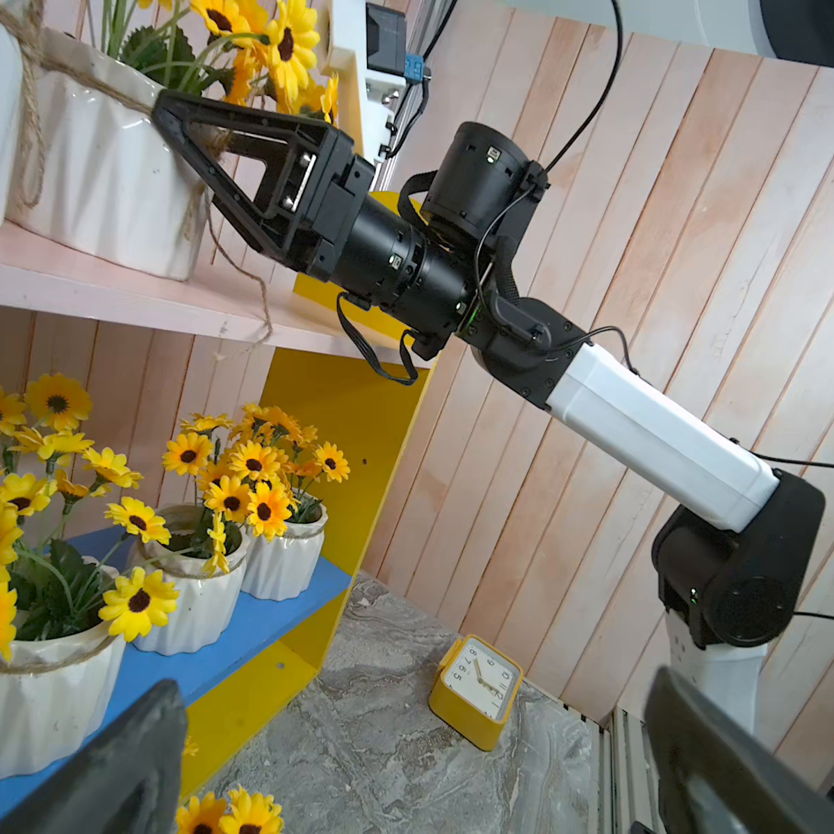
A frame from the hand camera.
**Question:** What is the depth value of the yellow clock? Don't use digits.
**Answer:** Sixty-three centimetres.

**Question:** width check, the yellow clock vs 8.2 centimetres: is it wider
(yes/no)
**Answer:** Yes.

